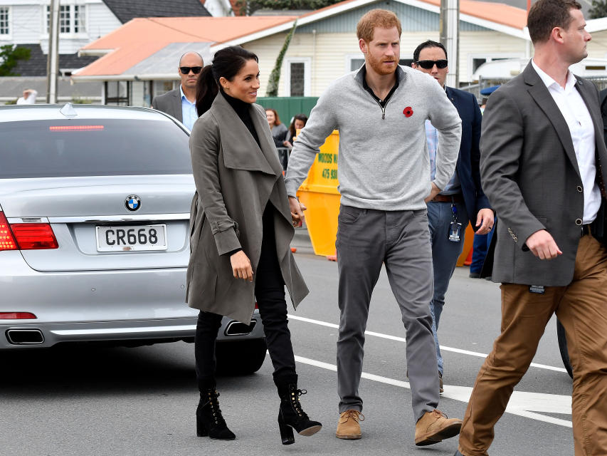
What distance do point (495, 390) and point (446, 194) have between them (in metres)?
2.21

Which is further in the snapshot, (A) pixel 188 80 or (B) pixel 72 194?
(A) pixel 188 80

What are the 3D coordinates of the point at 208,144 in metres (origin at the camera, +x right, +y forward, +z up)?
(-0.45, 5.74, 0.39)

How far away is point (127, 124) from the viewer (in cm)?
768

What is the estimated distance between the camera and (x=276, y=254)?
5829mm

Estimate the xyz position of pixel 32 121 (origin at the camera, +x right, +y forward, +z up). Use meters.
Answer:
(-1.67, 7.50, 0.66)

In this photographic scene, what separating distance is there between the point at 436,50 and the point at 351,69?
27128 millimetres

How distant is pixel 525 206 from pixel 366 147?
124 centimetres

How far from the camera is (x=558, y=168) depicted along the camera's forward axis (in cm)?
484

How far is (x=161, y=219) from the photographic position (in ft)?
22.1

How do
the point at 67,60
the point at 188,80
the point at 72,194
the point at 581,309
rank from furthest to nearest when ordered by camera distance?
the point at 67,60 → the point at 188,80 → the point at 72,194 → the point at 581,309

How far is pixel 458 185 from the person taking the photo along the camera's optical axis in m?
7.06

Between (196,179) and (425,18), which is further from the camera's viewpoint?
(425,18)

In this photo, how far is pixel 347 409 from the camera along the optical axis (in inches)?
235

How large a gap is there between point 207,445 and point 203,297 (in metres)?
0.71

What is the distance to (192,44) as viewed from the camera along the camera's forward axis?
42.8 m

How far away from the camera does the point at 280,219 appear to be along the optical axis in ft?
19.2

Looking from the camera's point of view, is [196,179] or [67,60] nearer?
[196,179]

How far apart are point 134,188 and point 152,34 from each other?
138 ft

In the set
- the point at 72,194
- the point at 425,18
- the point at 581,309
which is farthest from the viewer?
the point at 425,18

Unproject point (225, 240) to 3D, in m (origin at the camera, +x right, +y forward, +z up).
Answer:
(-0.36, 5.61, -0.06)

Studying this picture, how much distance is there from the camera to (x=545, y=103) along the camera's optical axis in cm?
487

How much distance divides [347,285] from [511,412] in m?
1.31
